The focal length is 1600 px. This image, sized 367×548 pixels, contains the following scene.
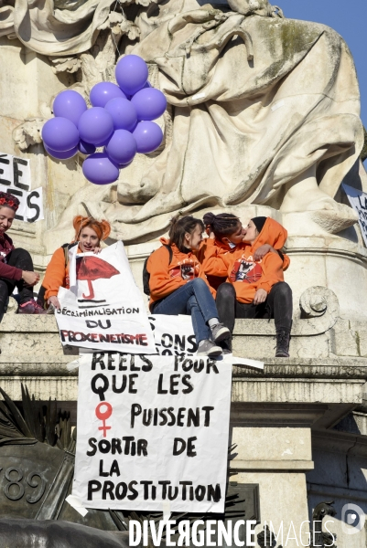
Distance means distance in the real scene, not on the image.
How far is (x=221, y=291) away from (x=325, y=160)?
3.56 metres

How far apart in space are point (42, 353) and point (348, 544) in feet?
10.9

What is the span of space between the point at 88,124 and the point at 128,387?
124 inches

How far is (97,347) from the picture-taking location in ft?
44.3

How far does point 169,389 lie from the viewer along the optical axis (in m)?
13.2

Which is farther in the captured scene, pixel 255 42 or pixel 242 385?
pixel 255 42

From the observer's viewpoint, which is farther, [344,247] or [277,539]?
[344,247]

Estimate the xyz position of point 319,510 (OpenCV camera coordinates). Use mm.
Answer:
(1207, 2094, 14195)

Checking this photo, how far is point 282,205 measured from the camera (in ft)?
55.8

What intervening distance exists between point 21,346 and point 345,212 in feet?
14.3

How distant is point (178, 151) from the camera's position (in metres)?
17.4

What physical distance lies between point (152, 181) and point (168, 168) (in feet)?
0.79

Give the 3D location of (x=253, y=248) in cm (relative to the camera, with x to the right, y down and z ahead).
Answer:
(64, -23, 1483)

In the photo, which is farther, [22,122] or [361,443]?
[22,122]

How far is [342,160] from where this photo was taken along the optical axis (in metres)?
17.2

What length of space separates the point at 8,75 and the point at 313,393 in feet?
21.0

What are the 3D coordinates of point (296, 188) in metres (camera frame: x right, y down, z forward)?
(1.19, -0.90, 16.92)

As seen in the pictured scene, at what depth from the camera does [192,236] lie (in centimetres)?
1427

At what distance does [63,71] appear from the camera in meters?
18.3

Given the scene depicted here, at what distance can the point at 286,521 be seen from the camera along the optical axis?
532 inches

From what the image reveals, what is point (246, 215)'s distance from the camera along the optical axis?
54.1ft
